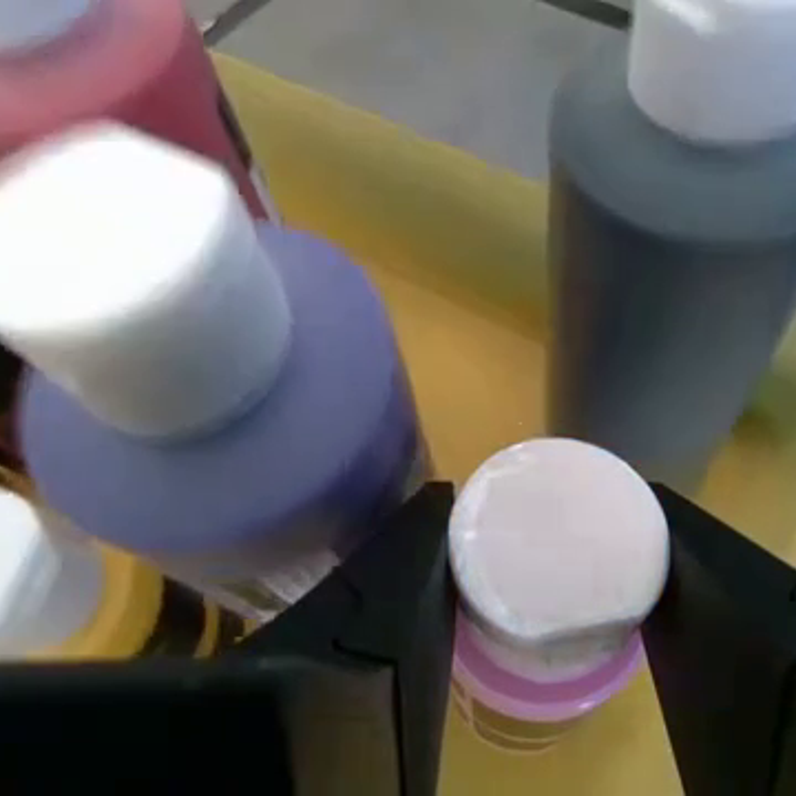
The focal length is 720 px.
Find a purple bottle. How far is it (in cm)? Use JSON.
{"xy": [217, 419], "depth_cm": 8.3}
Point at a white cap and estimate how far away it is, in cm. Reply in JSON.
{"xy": [116, 273], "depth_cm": 6.7}
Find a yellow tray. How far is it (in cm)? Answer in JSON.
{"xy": [430, 213], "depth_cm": 23.1}
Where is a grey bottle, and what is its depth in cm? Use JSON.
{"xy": [699, 202], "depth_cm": 9.9}
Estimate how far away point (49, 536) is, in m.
0.124
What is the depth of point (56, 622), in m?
0.126
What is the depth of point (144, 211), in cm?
7.1
